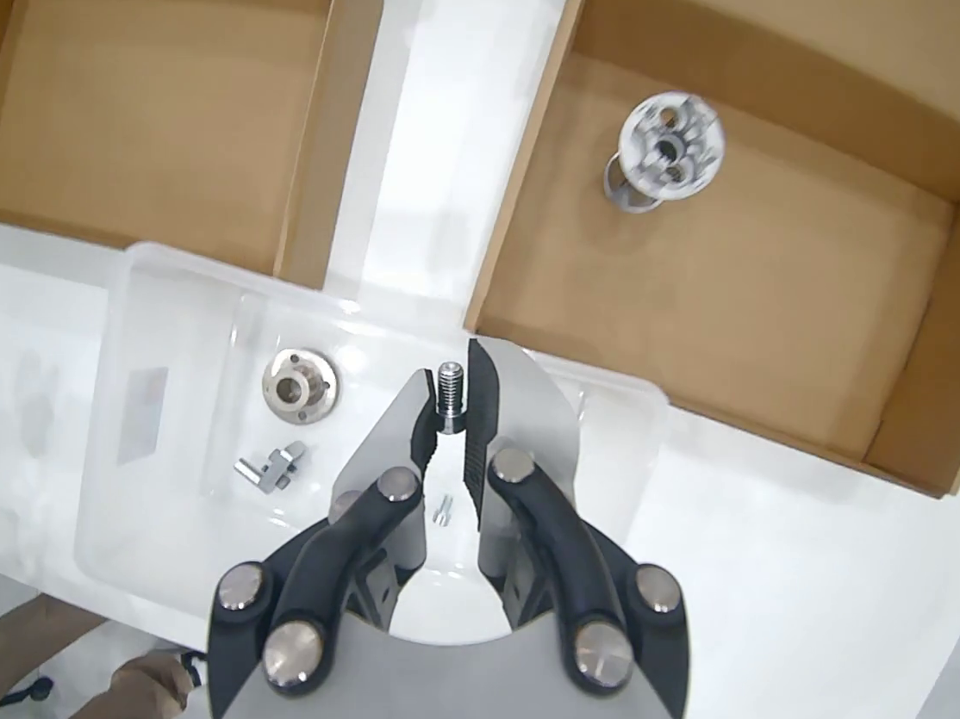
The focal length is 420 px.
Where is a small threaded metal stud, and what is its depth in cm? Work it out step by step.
Pixel: (450, 398)
Edge pixels: (451, 361), (451, 434)
Span in pixels = 434 - 361 = 73 px
Actual span: about 2.1 cm
Distance = focal length * actual span / span in pixels = 420 * 2.1 / 73 = 12.1 cm
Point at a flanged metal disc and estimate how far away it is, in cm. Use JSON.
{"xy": [299, 387], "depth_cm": 29.9}
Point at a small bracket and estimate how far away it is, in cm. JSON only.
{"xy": [273, 467], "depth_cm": 29.2}
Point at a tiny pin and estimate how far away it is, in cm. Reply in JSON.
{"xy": [443, 505], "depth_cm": 31.7}
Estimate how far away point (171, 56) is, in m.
0.295
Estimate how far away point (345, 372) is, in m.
0.311
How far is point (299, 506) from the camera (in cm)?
32.0
